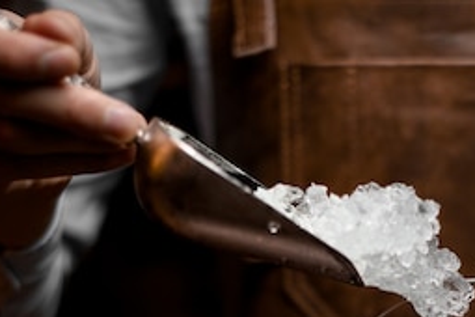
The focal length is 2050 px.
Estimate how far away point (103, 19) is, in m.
1.21
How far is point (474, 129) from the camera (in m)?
1.15
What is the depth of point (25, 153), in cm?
91.7
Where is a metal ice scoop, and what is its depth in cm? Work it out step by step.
Position in the image: (224, 206)
Edges: (138, 153), (362, 284)
Span in the image = sqrt((362 - 138)**2 + (284 - 153)**2) = 259 px
True span ~ 10.6 cm
Distance from the camera = focal length * true span / span in the image = 2050 * 10.6 / 259 = 83.9 cm
